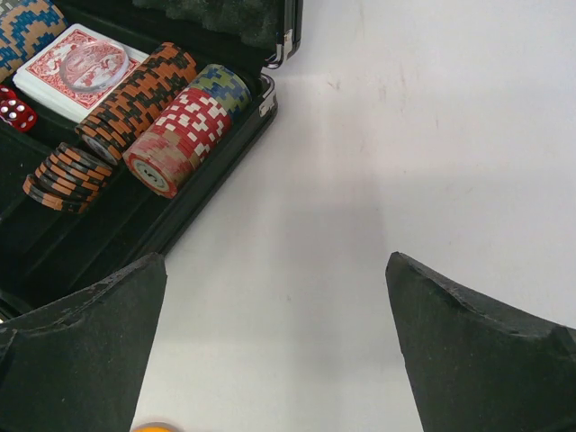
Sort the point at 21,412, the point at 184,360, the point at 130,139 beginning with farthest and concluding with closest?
the point at 130,139 > the point at 184,360 > the point at 21,412

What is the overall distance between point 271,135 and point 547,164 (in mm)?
182

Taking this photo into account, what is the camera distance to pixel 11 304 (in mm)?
197

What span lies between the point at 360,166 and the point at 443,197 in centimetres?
5.6

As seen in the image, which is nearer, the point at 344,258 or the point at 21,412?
the point at 21,412

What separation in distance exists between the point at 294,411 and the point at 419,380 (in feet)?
0.329

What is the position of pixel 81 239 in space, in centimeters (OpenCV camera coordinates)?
(-12.7, 1.5, 23.5)

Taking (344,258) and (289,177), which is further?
(289,177)

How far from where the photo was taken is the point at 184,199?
22.8 cm

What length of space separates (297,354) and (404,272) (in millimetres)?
101

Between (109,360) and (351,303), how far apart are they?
145mm

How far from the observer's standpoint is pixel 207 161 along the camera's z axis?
23.0cm

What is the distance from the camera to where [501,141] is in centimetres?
26.0

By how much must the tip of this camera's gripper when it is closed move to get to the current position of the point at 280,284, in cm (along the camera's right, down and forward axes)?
(0.0, 2.3, 7.7)

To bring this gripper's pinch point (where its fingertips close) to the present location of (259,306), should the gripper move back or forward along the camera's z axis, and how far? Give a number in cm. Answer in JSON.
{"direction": "forward", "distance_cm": 7.2}

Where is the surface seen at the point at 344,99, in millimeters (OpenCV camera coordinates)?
(42, -87, 289)

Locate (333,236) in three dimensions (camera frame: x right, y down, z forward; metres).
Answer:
(0.028, 0.012, 0.238)

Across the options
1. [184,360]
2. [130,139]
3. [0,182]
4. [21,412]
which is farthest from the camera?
[0,182]

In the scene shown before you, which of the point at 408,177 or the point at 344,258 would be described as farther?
the point at 408,177

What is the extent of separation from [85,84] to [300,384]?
247 mm

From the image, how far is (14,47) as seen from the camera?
292mm

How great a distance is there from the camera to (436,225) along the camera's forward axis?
0.773ft

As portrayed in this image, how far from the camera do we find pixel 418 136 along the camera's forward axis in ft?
0.877

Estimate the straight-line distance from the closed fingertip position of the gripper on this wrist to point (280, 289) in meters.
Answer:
0.080

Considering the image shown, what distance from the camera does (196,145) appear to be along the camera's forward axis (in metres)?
0.232

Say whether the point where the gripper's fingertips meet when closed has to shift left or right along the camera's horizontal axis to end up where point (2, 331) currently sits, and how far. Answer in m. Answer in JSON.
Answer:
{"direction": "left", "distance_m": 0.051}

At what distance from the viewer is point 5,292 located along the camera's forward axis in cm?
19.7
